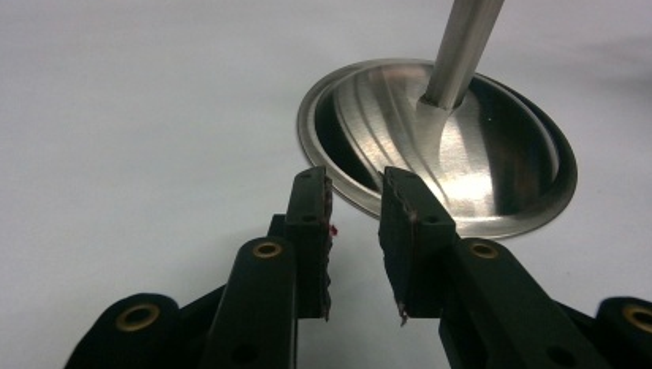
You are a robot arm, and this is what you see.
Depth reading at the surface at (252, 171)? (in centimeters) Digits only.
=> 16.3
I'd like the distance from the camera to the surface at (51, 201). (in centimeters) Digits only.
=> 14.5
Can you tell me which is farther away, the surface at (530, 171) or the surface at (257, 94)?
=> surface at (257, 94)
